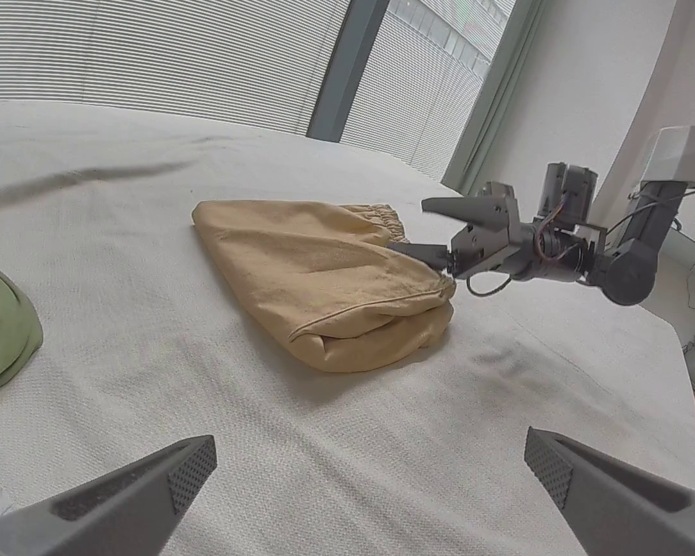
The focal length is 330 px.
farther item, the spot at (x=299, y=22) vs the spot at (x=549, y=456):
the spot at (x=299, y=22)
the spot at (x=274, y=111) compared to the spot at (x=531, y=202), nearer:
the spot at (x=274, y=111)
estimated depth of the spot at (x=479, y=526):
170 mm
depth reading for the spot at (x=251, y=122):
1222 mm
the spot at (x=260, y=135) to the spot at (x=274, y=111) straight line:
362 mm
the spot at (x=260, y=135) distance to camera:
988 mm
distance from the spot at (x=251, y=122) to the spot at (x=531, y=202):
1600 mm
